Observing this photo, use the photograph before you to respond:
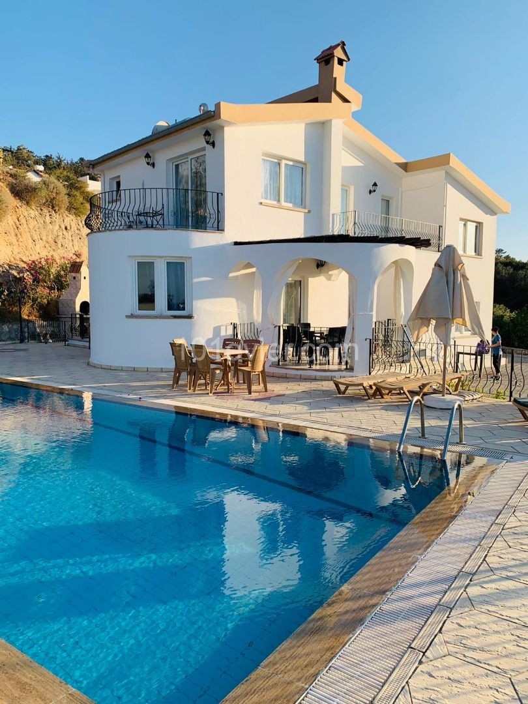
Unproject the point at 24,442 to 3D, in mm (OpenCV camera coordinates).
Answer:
(-4047, 1525, 8461)

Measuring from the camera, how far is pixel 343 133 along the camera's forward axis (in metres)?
18.0

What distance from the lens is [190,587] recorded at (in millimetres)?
4238

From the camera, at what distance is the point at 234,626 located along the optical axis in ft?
12.1

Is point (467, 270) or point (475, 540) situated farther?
point (467, 270)

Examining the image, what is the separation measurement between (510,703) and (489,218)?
2370 cm

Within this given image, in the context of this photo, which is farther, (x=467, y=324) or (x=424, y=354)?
(x=424, y=354)

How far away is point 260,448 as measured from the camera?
808 cm

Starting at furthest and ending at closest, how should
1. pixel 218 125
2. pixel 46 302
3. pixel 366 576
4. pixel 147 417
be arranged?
1. pixel 46 302
2. pixel 218 125
3. pixel 147 417
4. pixel 366 576

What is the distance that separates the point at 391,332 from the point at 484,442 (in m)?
8.81

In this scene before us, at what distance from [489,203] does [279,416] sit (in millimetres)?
18101

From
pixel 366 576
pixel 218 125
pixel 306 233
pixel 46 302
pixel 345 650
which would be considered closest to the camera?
pixel 345 650

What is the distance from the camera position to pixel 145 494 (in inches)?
250

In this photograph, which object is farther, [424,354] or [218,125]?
[424,354]

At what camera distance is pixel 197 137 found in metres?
15.7

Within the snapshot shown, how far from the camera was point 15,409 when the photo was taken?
10969 mm

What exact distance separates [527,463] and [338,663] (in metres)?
5.00

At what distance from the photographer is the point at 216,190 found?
50.4ft

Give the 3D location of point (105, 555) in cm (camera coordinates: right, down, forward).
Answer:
(-152, 195, 480)

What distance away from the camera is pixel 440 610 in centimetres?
346

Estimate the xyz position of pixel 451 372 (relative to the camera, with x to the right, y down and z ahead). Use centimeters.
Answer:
(471, 52, 1258)

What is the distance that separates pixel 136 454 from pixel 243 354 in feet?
19.8

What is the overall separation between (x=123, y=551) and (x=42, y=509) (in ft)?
5.13
